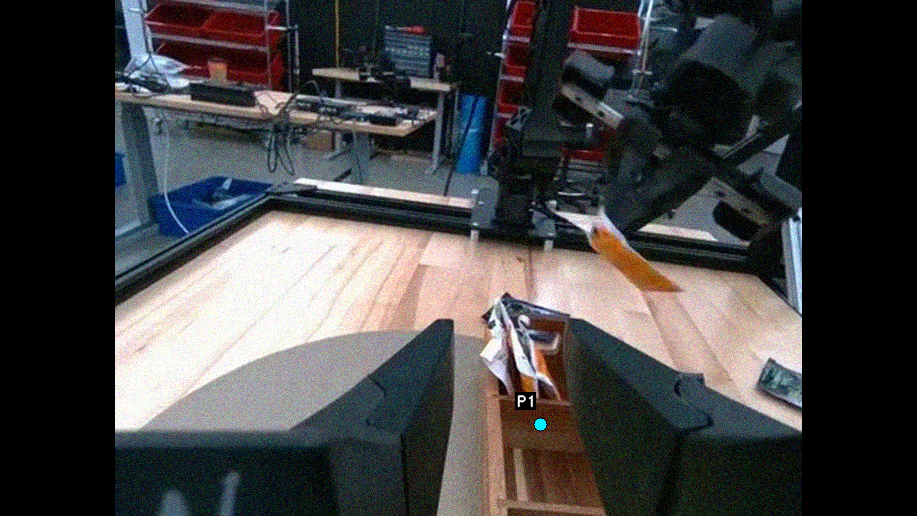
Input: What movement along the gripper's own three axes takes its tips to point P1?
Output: Right by 35 millimeters, down by 144 millimeters, forward by 147 millimeters.
